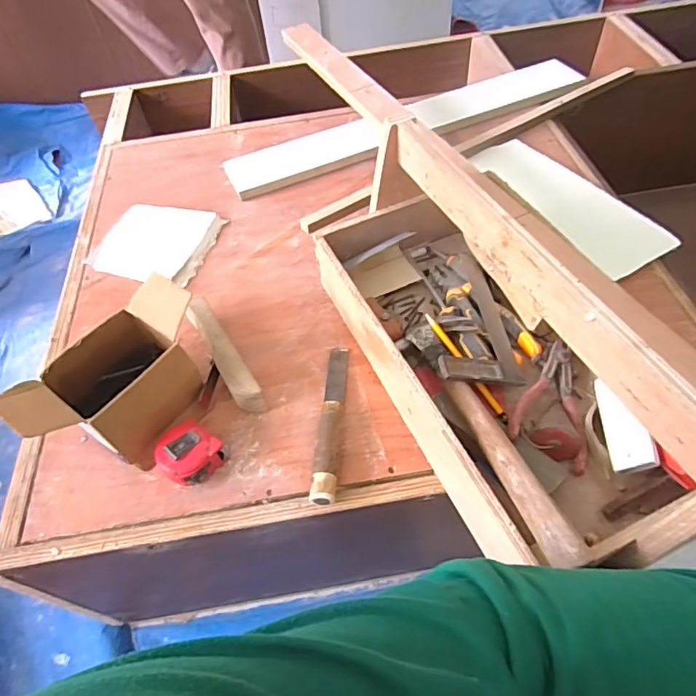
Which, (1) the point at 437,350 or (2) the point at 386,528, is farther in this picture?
(2) the point at 386,528

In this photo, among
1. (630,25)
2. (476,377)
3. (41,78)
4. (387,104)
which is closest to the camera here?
(476,377)

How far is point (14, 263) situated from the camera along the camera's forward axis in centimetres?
123.2

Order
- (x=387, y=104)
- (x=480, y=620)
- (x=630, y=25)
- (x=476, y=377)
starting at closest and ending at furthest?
1. (x=480, y=620)
2. (x=476, y=377)
3. (x=387, y=104)
4. (x=630, y=25)

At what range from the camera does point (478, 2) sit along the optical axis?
194.7 centimetres

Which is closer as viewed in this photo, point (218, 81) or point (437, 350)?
point (437, 350)

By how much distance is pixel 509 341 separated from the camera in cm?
58.6

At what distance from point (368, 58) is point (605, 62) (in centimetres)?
55.8

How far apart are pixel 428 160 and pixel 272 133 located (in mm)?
496

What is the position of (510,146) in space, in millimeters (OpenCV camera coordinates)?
(277, -343, 860)

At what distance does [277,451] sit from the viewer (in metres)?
0.568

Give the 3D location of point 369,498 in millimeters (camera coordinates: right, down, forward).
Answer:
(23, 158, 532)

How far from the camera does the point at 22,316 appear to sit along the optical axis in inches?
46.95

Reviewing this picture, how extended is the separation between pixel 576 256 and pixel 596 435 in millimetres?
206

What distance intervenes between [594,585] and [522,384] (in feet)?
0.895

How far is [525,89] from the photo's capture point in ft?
3.007

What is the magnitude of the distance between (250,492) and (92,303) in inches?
15.28

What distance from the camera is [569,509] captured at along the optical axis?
498 mm

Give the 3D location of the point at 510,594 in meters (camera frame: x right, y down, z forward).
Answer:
(0.090, 0.136, 0.279)

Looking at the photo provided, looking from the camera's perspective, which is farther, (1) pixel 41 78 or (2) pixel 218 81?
(1) pixel 41 78

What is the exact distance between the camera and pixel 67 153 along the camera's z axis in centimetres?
152.3

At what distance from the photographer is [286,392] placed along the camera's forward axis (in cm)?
61.6

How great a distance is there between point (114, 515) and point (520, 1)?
228.3 cm
